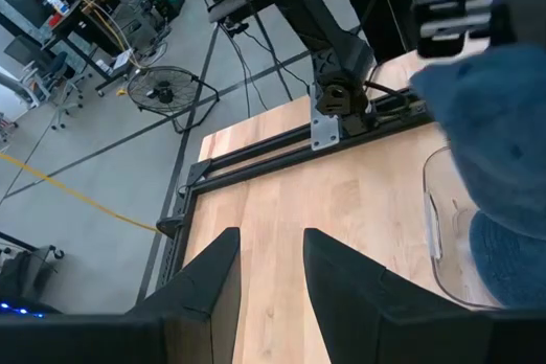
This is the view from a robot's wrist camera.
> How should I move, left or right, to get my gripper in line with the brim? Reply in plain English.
Relative to the gripper, the brim is on the right.
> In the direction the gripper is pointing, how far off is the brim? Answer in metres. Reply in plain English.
Looking down the gripper's axis, the fingertips are behind the brim by 0.177 m.
